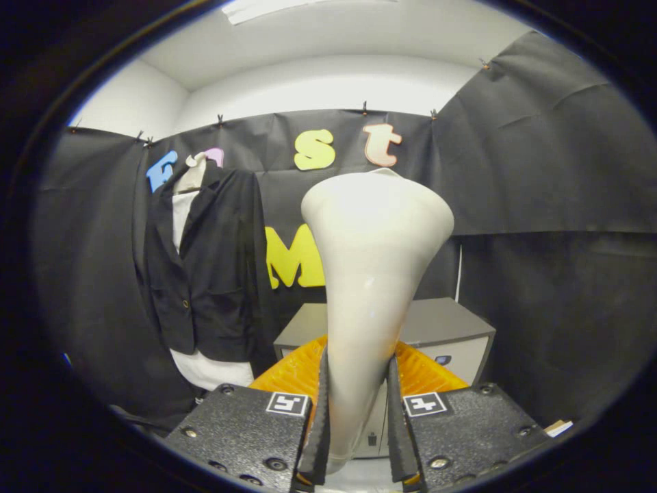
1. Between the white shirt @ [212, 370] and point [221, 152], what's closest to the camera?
Closer: the white shirt @ [212, 370]
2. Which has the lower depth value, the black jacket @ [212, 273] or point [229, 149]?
The black jacket @ [212, 273], by the look of it.
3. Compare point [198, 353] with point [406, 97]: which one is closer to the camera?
Point [198, 353] is nearer the lens.
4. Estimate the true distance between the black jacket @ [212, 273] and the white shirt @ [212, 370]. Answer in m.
Around 0.379 m, point to point.
